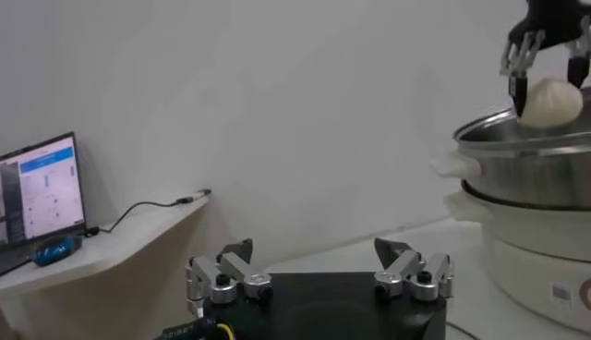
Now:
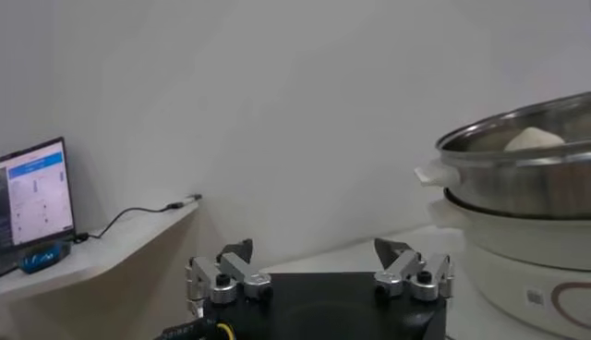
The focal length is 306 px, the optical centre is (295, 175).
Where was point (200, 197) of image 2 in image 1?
[210, 192]
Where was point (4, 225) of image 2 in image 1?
[16, 220]
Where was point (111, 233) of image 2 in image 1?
[121, 227]
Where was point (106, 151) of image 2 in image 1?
[116, 146]
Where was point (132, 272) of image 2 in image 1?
[142, 266]
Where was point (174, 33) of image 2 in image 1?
[182, 26]
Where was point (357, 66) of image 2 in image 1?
[369, 57]
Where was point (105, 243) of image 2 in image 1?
[116, 237]
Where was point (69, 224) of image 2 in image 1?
[80, 218]
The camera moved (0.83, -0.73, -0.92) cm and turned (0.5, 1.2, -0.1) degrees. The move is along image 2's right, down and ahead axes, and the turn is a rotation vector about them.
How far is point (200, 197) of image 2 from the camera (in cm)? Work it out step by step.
In image 1: (210, 192)
Lens distortion: small
Without the rotation = (210, 192) rotated by (-0.5, -1.2, 0.1) degrees = (203, 195)
Shift in x = 203 - 200 = 3 px, too small to triangulate
Depth by eye ≈ 76.1 cm
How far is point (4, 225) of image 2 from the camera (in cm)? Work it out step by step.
In image 1: (16, 220)
Lens distortion: small
Without the rotation = (16, 220) rotated by (-0.5, -1.2, 0.1) degrees = (4, 223)
Shift in y = 223 - 225 = -2 px, too small to triangulate
Depth by eye ≈ 75.5 cm
